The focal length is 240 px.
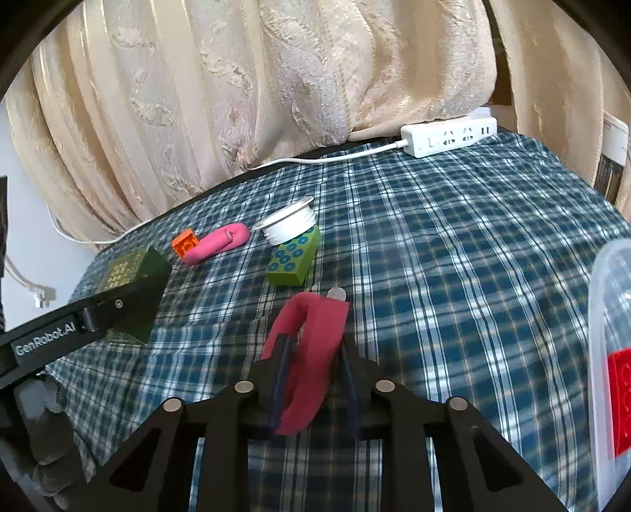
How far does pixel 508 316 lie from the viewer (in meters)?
0.114

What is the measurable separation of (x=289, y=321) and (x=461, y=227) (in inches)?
6.23

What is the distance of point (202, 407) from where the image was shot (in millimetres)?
68

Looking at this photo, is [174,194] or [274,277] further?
[174,194]

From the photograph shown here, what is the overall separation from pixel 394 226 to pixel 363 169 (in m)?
0.139

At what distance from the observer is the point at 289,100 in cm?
28.7

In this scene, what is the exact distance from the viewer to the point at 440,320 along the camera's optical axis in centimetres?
13.2

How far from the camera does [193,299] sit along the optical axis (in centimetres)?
22.0

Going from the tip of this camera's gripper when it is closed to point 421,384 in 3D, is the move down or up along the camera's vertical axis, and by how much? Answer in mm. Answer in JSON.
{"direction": "down", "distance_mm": 20}

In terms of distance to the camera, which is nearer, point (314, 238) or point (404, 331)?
point (404, 331)

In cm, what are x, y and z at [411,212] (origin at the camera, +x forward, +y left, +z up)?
(21.0, -8.8, 6.1)

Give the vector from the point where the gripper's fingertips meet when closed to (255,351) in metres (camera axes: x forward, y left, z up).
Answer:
(0.029, 0.044, -0.014)

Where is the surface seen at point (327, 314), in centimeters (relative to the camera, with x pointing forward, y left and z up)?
(11.2, -0.5, -1.7)

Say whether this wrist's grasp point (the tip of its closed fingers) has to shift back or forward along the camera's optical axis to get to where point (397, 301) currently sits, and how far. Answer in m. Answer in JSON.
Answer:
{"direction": "forward", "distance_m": 0.022}

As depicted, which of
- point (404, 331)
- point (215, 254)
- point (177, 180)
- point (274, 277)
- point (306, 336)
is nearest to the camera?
point (306, 336)

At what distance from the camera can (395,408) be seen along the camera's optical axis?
0.065 metres

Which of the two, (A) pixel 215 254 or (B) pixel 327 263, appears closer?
(B) pixel 327 263

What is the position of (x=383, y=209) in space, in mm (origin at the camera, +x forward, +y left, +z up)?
(225, -64, 66)

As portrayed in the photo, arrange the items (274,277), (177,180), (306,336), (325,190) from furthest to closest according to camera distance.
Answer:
(177,180) → (325,190) → (274,277) → (306,336)

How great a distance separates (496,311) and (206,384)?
0.662 ft

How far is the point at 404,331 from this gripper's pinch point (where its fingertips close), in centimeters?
5.1

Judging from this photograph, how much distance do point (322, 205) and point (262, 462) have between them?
0.806ft

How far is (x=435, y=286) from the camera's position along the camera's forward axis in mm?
149

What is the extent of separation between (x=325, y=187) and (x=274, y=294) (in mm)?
169

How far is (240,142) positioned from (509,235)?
43.2 cm

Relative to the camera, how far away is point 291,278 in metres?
0.184

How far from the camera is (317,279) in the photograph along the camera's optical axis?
0.188 meters
